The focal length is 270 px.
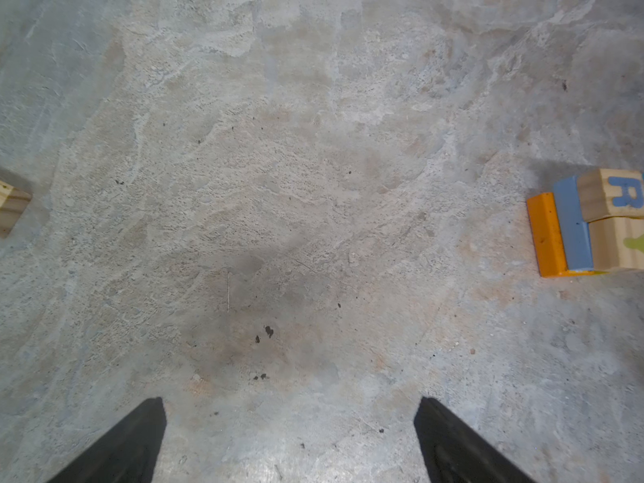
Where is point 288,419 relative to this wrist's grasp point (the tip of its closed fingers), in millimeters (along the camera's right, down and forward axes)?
(-9, 47, 71)

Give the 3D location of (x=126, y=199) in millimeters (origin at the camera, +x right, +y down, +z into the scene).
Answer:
(-130, -26, 168)

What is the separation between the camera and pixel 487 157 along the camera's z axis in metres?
0.238

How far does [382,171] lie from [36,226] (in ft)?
0.775

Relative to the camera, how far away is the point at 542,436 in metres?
0.196

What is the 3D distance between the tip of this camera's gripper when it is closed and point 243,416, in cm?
8.7

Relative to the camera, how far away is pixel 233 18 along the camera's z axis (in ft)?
0.709

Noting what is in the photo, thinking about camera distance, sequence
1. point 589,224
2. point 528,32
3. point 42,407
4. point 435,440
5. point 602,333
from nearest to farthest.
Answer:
point 435,440
point 42,407
point 589,224
point 602,333
point 528,32

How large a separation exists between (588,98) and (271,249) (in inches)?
12.09

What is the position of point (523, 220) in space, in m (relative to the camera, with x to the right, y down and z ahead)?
(0.155, -0.014, 0.232)

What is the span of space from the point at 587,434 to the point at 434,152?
214 mm

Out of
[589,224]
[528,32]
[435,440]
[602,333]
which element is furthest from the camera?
[528,32]

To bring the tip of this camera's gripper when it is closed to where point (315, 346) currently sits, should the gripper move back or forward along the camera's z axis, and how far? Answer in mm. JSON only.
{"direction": "forward", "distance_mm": 84}

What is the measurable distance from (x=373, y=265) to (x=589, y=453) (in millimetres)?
190

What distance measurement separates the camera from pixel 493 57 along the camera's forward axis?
0.263 m

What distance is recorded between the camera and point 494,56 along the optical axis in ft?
0.865

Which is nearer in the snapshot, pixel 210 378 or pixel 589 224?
pixel 210 378

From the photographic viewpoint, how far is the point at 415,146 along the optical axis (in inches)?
8.89

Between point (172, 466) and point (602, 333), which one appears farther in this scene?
point (602, 333)

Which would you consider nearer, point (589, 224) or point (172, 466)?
point (172, 466)

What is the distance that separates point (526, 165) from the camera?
244mm

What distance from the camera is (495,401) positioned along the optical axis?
194mm

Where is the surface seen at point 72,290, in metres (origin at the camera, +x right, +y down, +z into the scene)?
(-0.154, 0.028, 0.149)

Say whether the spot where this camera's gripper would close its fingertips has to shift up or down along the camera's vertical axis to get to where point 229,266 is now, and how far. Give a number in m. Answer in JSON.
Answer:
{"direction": "up", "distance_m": 0.040}

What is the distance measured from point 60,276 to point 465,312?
10.62 inches

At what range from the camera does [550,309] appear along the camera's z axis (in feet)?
0.719

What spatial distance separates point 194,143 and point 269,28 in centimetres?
11.0
